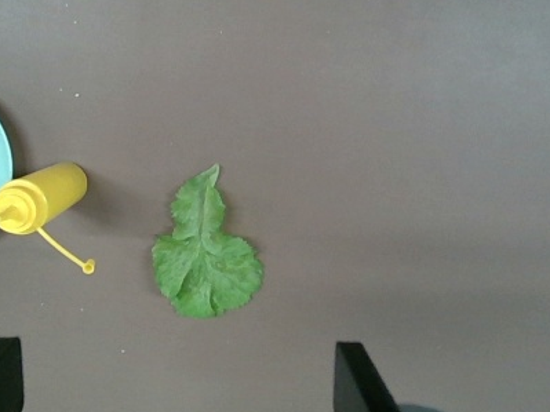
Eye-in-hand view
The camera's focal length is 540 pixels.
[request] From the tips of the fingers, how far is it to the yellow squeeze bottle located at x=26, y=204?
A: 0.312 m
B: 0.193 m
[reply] A: 0.312 m
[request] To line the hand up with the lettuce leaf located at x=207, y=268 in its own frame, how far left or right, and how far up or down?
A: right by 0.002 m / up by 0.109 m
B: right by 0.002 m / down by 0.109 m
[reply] B: right by 0.002 m / down by 0.109 m
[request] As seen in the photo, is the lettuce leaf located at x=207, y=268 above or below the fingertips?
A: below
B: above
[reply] B: above
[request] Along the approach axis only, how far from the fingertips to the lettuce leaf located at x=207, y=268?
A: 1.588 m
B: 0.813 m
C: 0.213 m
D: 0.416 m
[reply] D: 0.416 m
